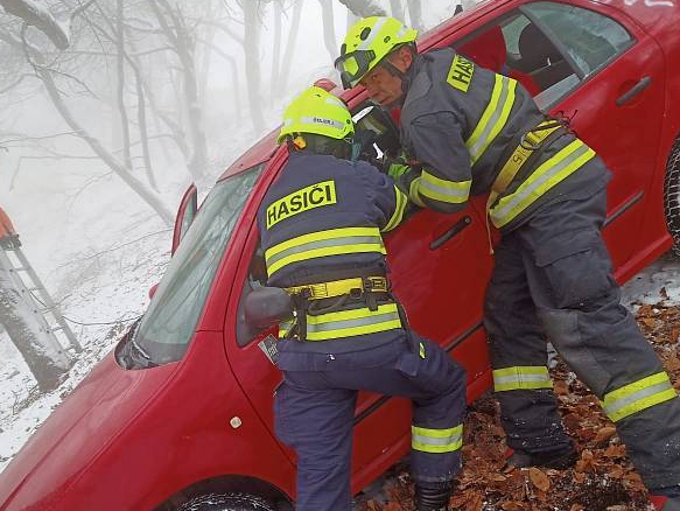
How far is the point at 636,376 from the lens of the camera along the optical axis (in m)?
2.33

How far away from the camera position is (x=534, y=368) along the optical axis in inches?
111

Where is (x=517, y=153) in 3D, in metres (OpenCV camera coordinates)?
(0.75, -0.43, 2.62)

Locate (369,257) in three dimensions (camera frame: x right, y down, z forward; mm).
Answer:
(111, 8, 2335)

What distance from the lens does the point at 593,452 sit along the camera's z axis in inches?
108

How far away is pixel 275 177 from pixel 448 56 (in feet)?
3.05

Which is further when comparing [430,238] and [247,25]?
[247,25]

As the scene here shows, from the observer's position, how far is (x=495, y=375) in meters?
2.89

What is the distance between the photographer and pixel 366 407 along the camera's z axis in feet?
8.76

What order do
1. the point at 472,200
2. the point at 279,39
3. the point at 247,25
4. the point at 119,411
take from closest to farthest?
the point at 119,411
the point at 472,200
the point at 247,25
the point at 279,39

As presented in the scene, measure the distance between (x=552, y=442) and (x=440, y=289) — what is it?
33.2 inches

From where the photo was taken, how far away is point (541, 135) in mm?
2625

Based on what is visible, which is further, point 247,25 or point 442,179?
point 247,25

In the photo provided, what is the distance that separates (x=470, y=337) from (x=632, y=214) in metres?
1.14

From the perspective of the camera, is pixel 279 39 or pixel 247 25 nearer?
pixel 247 25

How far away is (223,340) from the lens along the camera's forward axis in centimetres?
250

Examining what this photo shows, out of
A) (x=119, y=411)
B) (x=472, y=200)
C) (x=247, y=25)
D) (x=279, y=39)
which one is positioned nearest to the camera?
(x=119, y=411)

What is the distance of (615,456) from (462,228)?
1205 millimetres

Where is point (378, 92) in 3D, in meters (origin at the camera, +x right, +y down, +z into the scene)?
(0.17, -0.74, 2.77)

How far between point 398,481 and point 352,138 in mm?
1695

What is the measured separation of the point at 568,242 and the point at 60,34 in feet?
27.6

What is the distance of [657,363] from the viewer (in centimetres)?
236

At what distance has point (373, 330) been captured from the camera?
7.57 ft
